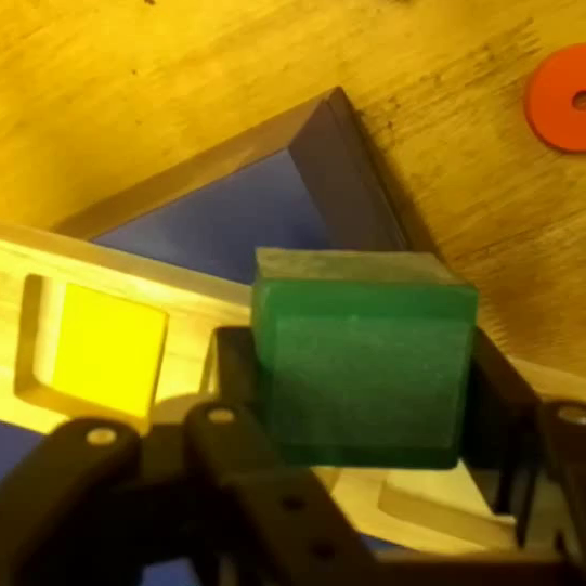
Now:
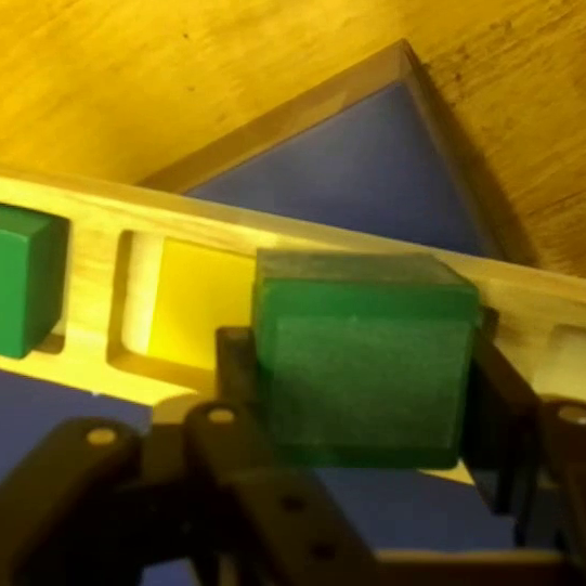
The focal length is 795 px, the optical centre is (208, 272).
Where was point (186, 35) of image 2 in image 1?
[135, 71]
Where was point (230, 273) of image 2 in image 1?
[126, 317]
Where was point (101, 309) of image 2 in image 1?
[9, 345]
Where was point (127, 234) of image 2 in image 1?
[33, 277]
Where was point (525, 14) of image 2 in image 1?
[454, 69]
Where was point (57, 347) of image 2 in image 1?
out of view
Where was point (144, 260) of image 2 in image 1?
[50, 301]
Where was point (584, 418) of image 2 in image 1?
on the gripper
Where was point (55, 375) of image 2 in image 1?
out of view
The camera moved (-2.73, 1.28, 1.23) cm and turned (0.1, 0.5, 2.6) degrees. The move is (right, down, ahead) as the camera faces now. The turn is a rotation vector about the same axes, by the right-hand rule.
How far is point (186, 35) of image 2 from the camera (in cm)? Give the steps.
Match in image 1: (135, 71)
Lens distortion: small
Corrected for the turn = (135, 71) rotated by (-0.1, -0.5, -2.6) degrees = (119, 76)
Shift in x = 119 - 186 = -67 px
Pixels from centre = 119 - 208 = -89 px
Depth = (focal length * move right - pixels from centre * move ahead) / shift = (795 * (-2.73) - (-89) * 1.23) / (-67) = (-2170.35 - (-109.47)) / (-67) = -2060.88 / (-67) = 30.8 cm
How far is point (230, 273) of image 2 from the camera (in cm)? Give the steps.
Match in image 1: (126, 317)
Lens distortion: small
Corrected for the turn = (126, 317) rotated by (-0.1, -0.5, -2.6) degrees = (121, 322)
Shift in x = 121 - 230 = -109 px
Pixels from centre = 121 - 208 = -87 px
Depth = (focal length * move right - pixels from centre * move ahead) / shift = (795 * (-2.73) - (-87) * 1.23) / (-109) = (-2170.35 - (-107.01)) / (-109) = -2063.34 / (-109) = 18.9 cm
